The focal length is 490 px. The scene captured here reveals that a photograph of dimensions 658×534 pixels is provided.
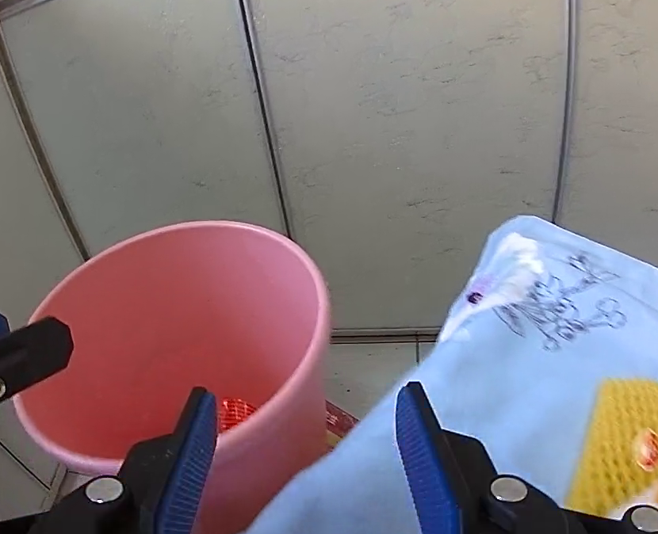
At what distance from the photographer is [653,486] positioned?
0.16 metres

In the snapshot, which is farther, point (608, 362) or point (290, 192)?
point (290, 192)

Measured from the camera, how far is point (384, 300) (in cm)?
80.3

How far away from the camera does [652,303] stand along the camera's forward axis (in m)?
0.26

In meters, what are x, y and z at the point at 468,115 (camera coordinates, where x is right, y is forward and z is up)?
(0.179, 0.586, 0.193)

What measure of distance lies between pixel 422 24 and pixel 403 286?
16.10 inches

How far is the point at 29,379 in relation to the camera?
12.8cm

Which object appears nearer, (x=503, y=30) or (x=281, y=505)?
(x=281, y=505)

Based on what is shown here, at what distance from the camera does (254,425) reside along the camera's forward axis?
0.23 metres

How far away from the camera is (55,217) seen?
716 millimetres

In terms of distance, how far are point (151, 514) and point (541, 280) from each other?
284 millimetres

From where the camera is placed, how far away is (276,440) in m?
0.25

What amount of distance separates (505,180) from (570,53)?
200 millimetres

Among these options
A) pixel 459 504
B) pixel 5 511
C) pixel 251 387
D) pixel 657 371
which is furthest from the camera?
pixel 5 511

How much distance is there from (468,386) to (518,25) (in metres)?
0.46

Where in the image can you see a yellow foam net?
(625, 439)

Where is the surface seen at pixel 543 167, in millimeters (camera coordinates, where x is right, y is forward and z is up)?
(296, 618, 137)

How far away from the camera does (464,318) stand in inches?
11.29
